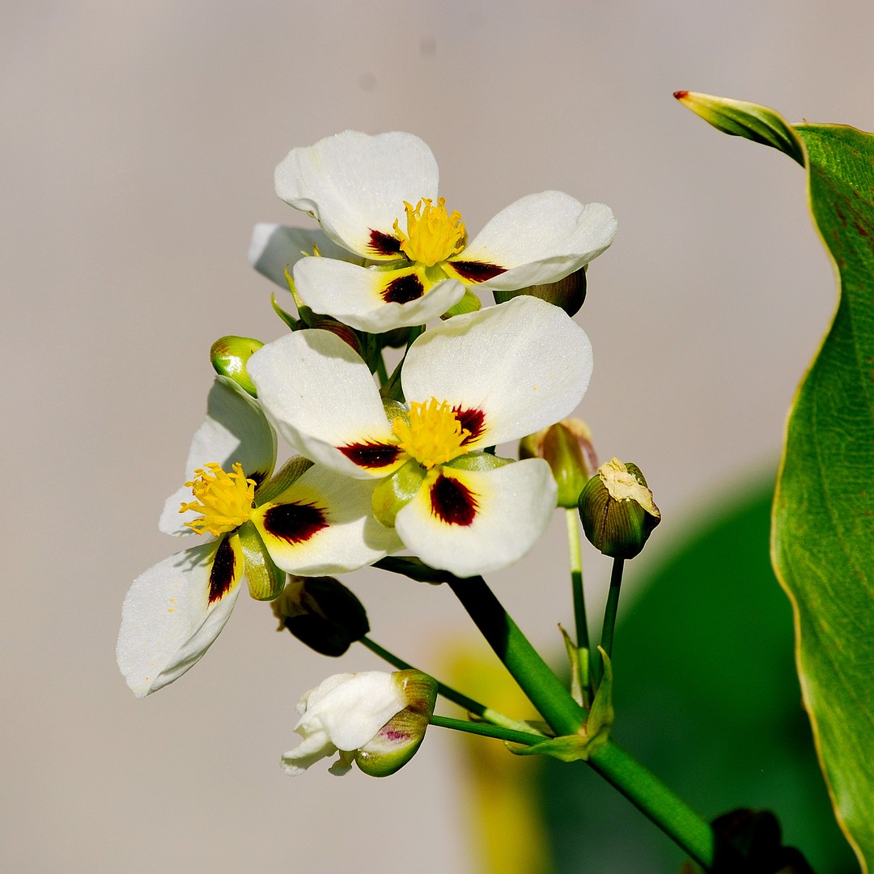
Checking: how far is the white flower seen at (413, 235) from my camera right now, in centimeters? 22.7 cm
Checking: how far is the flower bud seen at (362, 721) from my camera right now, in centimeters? 20.5 cm
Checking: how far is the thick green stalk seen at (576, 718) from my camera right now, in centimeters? 21.1 cm
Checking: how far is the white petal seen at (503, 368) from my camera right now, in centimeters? 21.1 cm
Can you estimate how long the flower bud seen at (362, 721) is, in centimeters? 2.0 cm
